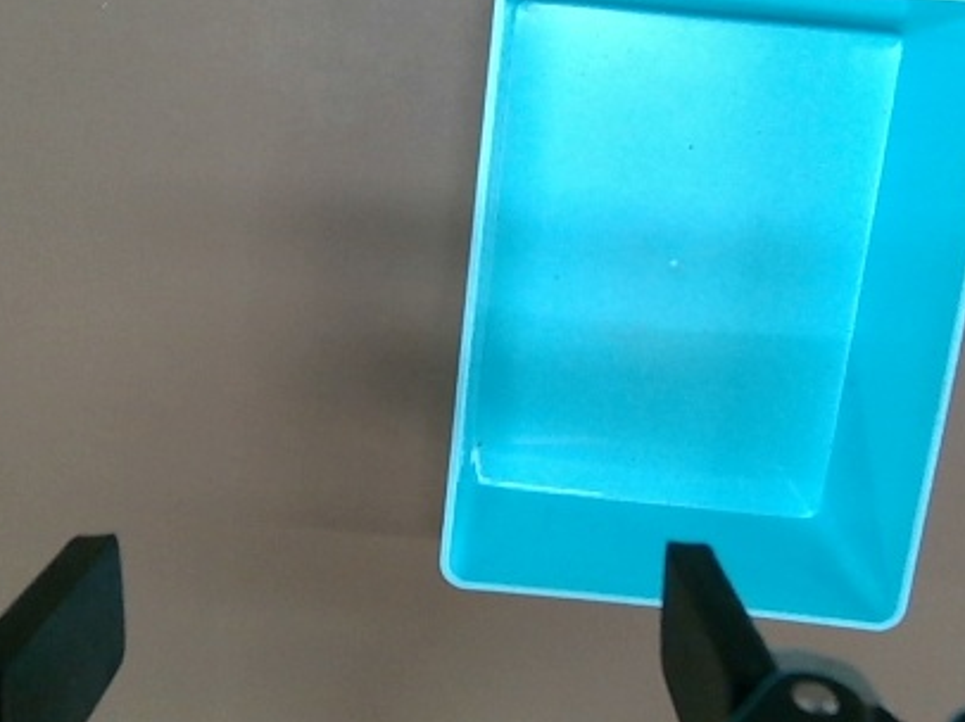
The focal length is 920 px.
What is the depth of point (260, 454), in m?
0.57
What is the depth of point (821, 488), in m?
0.56
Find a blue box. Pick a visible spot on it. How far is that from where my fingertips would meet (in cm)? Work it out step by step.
Where the fingertips would meet: at (401, 566), depth ≈ 16.4 cm
Blue box: at (738, 167), depth ≈ 53.0 cm
Forward = object depth − fingertip depth = 53.0 − 16.4 = 36.6 cm
Right of the fingertips ≈ 17.0 cm
Down from the fingertips ≈ -9.7 cm
Total distance = √(forward² + right² + down²) = √(36.6² + 17.0² + (-9.7)²) = 41.5 cm
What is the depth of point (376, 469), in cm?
57.1
